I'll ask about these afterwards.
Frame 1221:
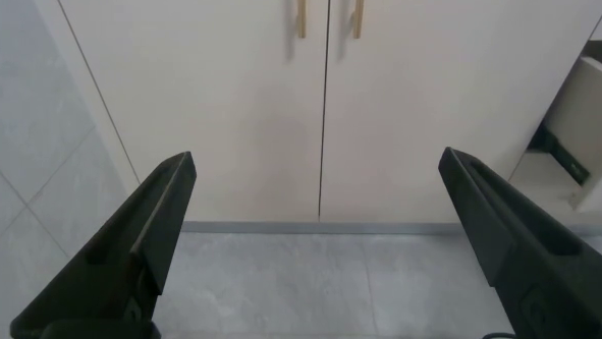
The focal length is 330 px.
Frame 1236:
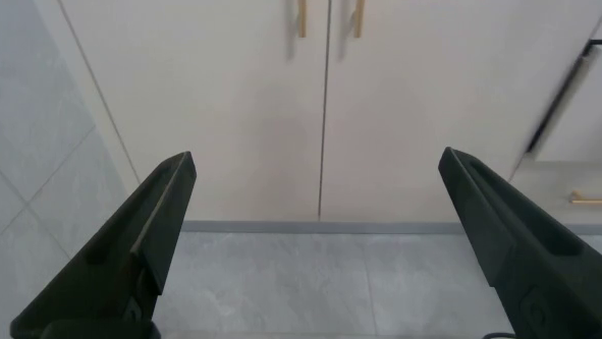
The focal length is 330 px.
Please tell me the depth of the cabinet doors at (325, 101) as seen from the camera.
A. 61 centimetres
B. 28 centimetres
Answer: A.
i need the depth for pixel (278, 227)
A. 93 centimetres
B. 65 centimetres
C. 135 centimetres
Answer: A.
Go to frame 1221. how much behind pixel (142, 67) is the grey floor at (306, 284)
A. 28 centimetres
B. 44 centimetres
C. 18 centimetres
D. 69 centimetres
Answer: A.
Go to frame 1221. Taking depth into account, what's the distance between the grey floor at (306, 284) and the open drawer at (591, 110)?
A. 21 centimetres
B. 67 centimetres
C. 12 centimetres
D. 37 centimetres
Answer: B.
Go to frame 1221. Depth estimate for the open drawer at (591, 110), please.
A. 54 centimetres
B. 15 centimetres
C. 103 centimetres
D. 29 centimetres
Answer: A.
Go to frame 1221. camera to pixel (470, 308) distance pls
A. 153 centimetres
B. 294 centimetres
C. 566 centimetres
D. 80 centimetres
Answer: D.
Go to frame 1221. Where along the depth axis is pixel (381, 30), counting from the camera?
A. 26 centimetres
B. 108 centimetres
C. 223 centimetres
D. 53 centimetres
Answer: D.
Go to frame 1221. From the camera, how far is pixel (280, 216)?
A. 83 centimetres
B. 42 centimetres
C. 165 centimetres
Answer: A.
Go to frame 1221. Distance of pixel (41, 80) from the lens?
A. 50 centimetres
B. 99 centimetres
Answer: A.
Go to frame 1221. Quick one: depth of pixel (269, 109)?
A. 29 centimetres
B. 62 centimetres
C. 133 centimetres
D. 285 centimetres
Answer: B.
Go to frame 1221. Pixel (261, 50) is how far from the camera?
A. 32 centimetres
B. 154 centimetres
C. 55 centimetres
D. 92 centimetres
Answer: C.
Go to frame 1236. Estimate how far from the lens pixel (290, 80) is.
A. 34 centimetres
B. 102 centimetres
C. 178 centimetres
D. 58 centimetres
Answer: D.
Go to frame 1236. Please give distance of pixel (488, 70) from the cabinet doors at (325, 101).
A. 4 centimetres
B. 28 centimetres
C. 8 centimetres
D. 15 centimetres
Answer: B.
